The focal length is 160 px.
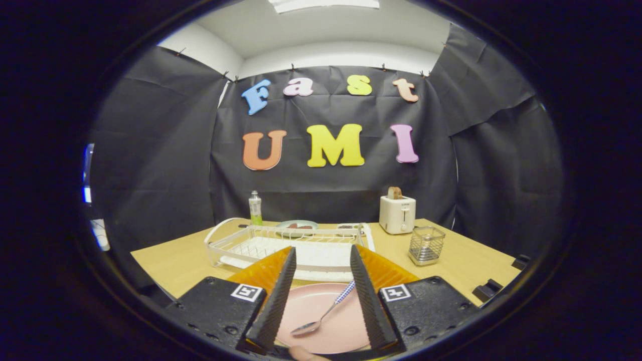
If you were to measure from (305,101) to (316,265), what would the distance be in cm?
112.3

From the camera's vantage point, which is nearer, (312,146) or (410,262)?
(410,262)

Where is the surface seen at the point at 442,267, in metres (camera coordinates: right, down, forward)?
(0.303, 0.247, 0.278)

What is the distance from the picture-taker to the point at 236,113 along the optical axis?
3.315 feet

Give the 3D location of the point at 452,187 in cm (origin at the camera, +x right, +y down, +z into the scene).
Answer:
(90.3, 2.0, 88.4)

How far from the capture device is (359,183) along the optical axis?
37.49 inches

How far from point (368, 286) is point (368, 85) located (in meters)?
1.336

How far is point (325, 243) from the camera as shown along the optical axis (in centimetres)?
52.4

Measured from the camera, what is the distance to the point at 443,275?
0.243m

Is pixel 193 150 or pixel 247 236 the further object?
pixel 193 150

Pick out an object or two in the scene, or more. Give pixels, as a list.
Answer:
- small white dish (348, 228)
- light wooden table (176, 255)

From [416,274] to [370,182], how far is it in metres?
0.712

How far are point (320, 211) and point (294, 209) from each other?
156 millimetres

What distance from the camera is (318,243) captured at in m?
0.518

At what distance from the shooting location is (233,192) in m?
0.959

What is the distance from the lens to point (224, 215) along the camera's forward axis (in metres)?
0.954

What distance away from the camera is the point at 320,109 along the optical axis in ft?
3.236

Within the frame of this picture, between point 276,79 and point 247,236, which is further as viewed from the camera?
point 276,79
